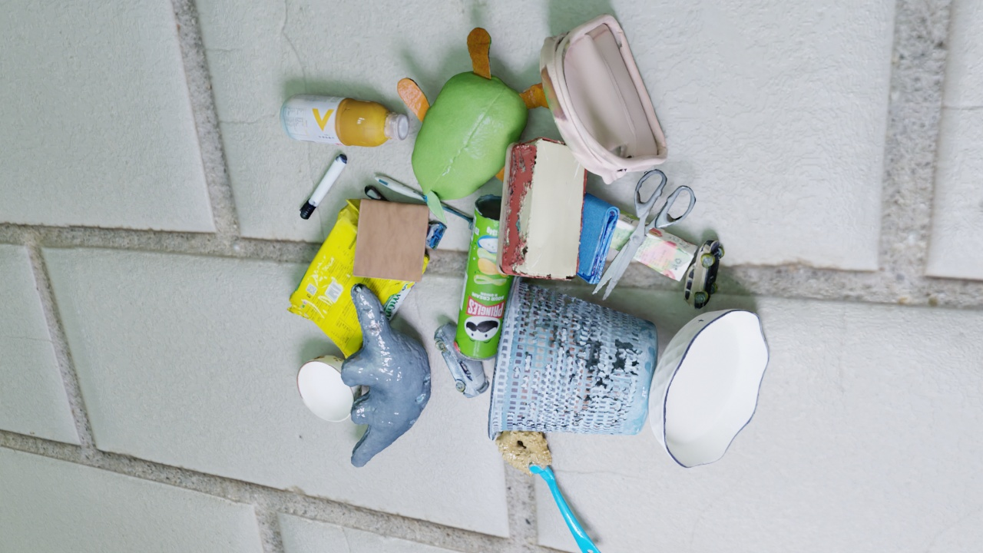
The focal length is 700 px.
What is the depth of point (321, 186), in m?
1.08
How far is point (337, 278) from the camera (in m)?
1.06
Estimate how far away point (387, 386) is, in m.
1.05
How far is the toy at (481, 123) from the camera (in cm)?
93.2
